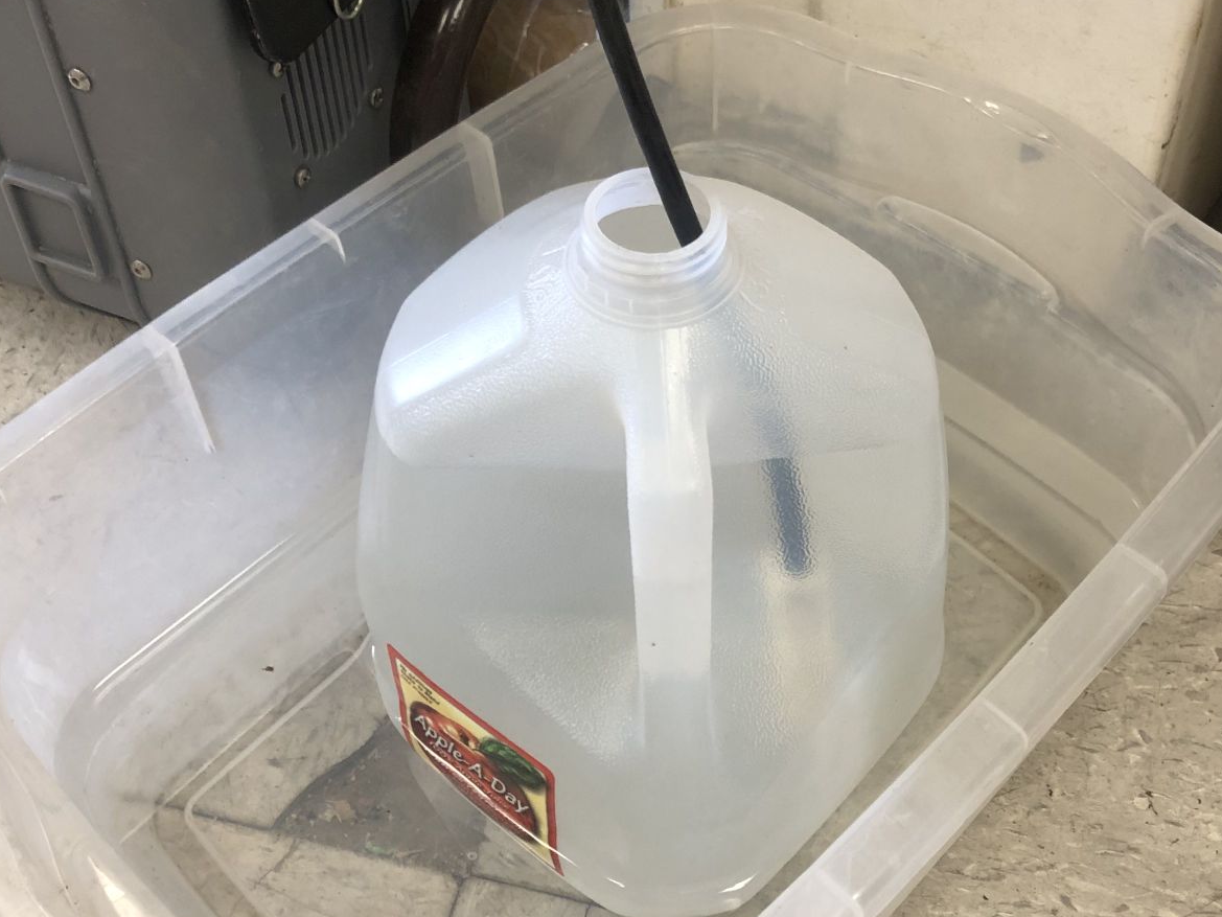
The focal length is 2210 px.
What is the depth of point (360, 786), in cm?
81.1
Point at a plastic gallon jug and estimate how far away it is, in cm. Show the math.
Location: (659, 531)
Opposite edges: (645, 177), (645, 911)
Span in the image = 911 − 177 = 734 px
Actual span ≈ 23.3 cm
Distance from the camera = focal length × actual span / span in the image = 2210 × 23.3 / 734 = 70.2 cm
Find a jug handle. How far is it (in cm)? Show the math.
Location: (671, 537)
Opposite edges: (663, 335), (675, 723)
Span in the image = √((675 − 663)² + (723 − 335)²) = 388 px
Actual span ≈ 11.7 cm
Distance from the camera = focal length × actual span / span in the image = 2210 × 11.7 / 388 = 66.6 cm
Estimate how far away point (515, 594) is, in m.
0.701
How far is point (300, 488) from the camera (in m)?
0.854
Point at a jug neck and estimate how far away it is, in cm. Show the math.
Location: (654, 259)
Opposite edges: (574, 234), (736, 280)
Span in the image = √((736 − 574)² + (280 − 234)²) = 168 px
Actual span ≈ 5.1 cm
Distance from the camera = focal length × actual span / span in the image = 2210 × 5.1 / 168 = 67.1 cm
